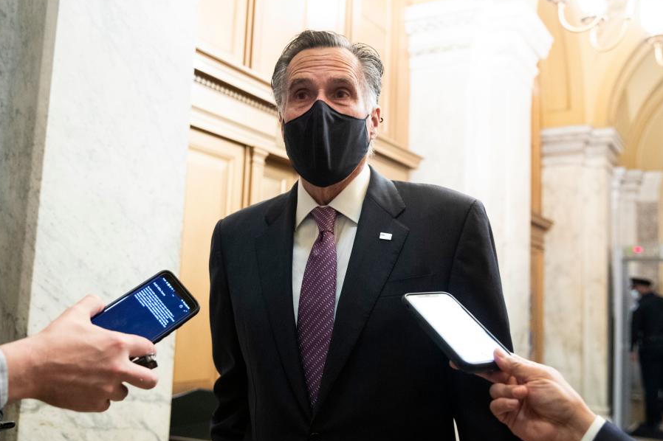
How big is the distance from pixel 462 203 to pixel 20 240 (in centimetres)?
145

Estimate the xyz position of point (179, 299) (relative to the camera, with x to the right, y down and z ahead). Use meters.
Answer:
(-0.35, 0.18, 1.52)

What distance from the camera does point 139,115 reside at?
2.53 m

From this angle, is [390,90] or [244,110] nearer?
[244,110]

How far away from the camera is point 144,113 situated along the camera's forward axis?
100 inches

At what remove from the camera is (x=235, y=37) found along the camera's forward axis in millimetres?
4277

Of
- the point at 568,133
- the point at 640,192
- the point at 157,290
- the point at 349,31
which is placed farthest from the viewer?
the point at 640,192

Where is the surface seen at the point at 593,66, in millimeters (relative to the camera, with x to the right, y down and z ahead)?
(3797, -2243, 9521)

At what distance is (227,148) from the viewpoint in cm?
415

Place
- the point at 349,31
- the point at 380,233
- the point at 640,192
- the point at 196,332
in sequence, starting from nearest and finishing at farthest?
the point at 380,233, the point at 196,332, the point at 349,31, the point at 640,192

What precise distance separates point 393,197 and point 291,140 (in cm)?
34

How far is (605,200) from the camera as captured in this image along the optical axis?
31.7 ft

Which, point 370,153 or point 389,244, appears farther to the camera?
point 370,153

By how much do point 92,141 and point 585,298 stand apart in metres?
8.43

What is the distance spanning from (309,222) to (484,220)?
50 cm

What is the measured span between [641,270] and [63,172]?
12.3 meters

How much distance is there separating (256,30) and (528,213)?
3812 mm

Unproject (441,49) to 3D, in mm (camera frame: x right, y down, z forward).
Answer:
(1043, -1625, 6248)

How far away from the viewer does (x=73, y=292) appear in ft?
7.44

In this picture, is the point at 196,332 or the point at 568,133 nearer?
the point at 196,332

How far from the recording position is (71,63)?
230 centimetres

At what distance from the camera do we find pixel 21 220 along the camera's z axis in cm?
220

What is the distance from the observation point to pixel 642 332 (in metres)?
9.77
